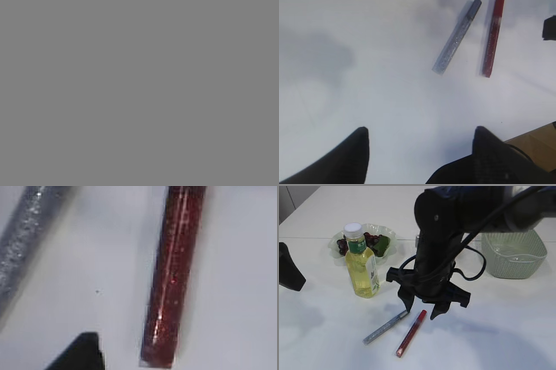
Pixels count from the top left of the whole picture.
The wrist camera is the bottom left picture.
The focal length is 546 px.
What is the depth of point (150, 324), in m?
0.220
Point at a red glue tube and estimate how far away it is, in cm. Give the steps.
Position in the image: (182, 207)
Endpoints: (165, 203), (201, 210)
Span in pixels = √((201 − 165)² + (210 − 203)²) = 37 px
Physical span ≈ 1.4 cm
Distance from the camera = focal length × physical span ÷ span in pixels = 546 × 1.4 ÷ 37 = 20.7 cm
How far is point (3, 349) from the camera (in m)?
0.251
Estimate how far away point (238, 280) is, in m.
0.222
